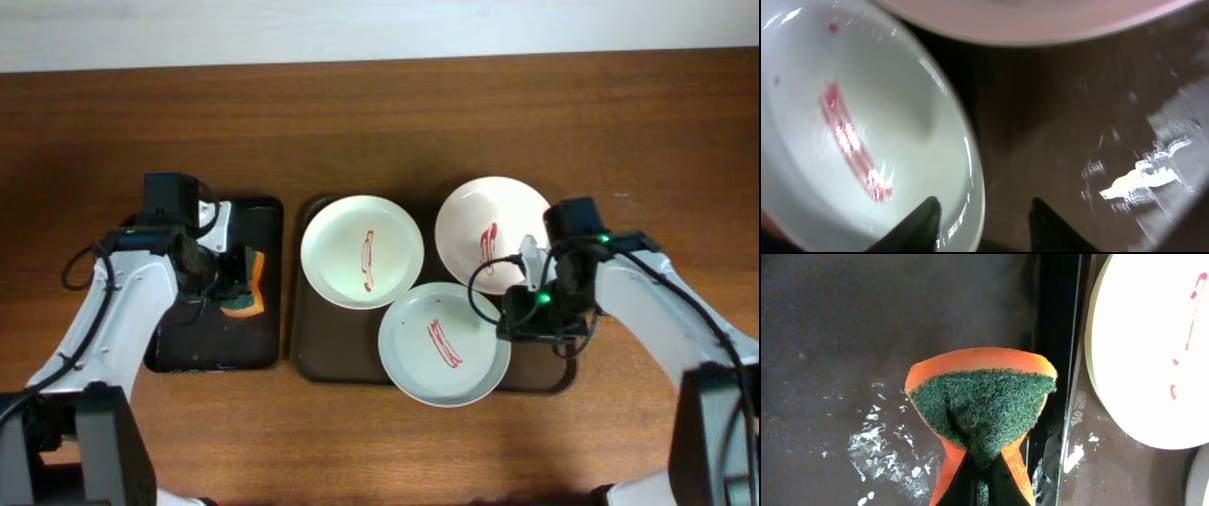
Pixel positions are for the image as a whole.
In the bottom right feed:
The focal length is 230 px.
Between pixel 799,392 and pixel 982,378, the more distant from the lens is pixel 799,392.
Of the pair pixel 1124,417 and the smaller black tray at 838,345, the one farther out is pixel 1124,417.
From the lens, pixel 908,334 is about 13 centimeters away.
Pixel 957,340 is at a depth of 14 centimeters.
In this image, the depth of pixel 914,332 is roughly 13 centimeters.
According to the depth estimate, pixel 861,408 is 14 centimeters from the camera.
